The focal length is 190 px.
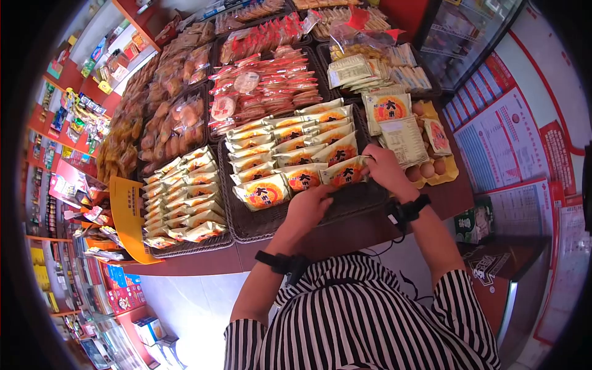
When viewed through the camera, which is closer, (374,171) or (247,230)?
(374,171)

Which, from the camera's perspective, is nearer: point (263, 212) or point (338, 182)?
point (338, 182)

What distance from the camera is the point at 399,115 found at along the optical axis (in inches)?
16.69

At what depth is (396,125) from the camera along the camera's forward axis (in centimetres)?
42.1

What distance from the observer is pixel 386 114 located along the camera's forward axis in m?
0.426

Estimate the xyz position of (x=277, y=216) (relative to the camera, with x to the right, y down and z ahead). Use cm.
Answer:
(-8.5, 7.1, 48.9)

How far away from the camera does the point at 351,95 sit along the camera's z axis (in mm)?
486

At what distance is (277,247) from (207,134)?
1.364ft

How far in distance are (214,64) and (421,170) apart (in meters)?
0.822

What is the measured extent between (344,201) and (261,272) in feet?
0.876

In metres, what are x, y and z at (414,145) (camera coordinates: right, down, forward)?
(0.259, -0.108, 0.409)

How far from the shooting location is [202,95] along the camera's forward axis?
1.761 ft

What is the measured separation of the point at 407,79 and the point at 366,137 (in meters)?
0.313

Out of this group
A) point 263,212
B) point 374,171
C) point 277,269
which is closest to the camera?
point 277,269

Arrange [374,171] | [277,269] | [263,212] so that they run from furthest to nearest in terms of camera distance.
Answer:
[263,212] → [374,171] → [277,269]

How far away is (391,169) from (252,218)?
36.0 cm

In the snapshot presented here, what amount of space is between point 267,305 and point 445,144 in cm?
62.3

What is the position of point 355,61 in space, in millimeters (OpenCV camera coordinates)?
(134, -374, 449)

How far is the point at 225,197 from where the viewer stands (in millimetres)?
439

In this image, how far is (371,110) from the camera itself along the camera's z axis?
1.415 feet

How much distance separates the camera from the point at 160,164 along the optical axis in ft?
1.756

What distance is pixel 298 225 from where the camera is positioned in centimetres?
33.8
